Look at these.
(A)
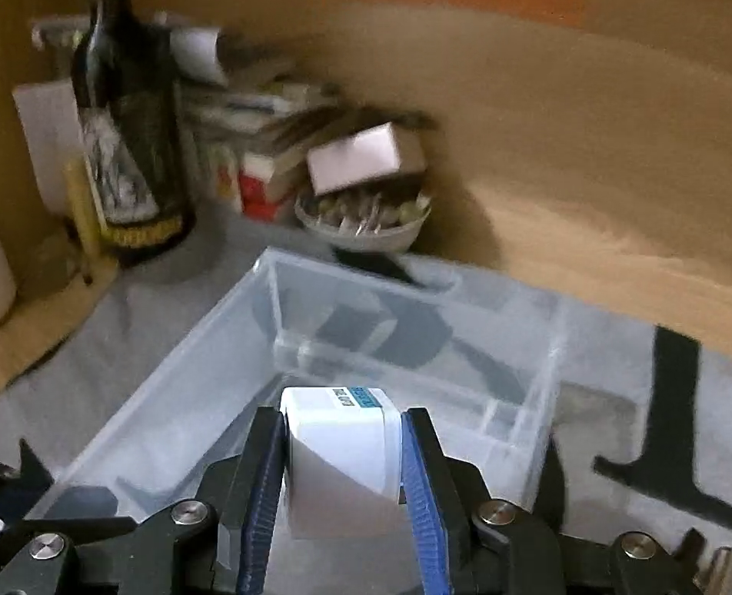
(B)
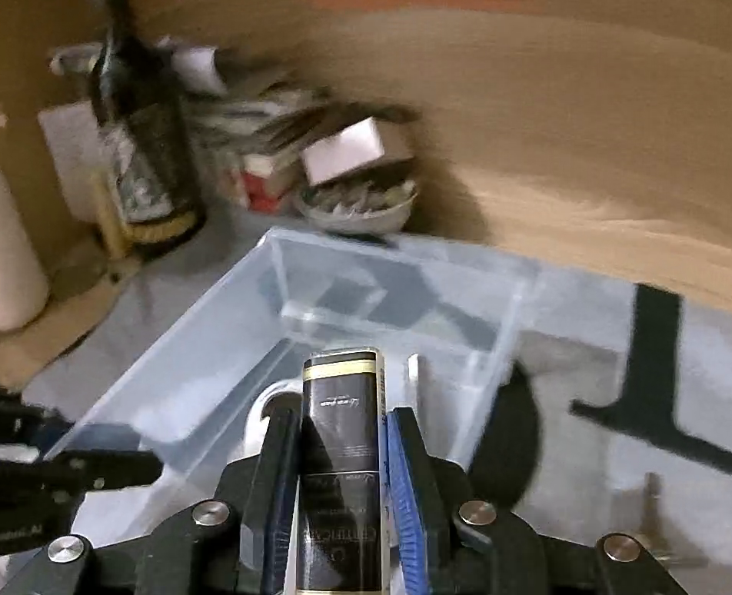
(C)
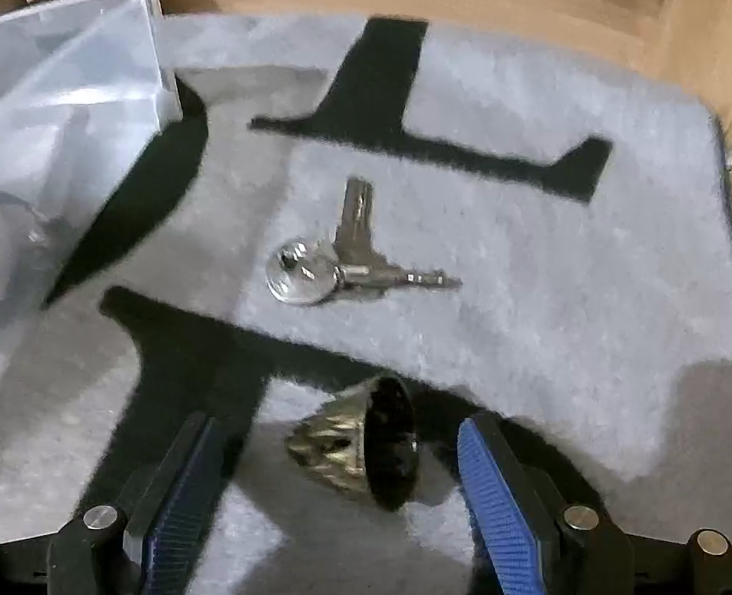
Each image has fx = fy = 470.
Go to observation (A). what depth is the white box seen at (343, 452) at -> 11.2 centimeters.
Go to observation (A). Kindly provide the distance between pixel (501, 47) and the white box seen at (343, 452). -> 30.0 centimeters.
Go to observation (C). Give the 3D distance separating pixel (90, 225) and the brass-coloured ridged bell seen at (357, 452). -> 14.3 centimeters.
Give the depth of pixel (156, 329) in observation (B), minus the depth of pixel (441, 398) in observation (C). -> 18.7 centimeters.
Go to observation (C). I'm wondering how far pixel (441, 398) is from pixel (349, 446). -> 3.8 centimeters.
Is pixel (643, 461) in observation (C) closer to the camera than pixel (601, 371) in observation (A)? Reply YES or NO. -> YES.
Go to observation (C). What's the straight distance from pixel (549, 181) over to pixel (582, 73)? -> 9.8 centimeters.
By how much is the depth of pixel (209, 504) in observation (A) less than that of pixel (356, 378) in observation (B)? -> 5.0 centimeters.
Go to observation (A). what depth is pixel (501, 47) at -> 29.4 centimeters.
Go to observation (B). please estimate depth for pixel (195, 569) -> 6.2 centimeters.
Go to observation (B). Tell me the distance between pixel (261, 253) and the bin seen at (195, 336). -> 6.7 centimeters.
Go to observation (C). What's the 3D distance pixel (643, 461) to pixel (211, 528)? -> 12.2 centimeters.
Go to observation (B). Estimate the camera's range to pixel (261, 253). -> 27.4 centimeters.
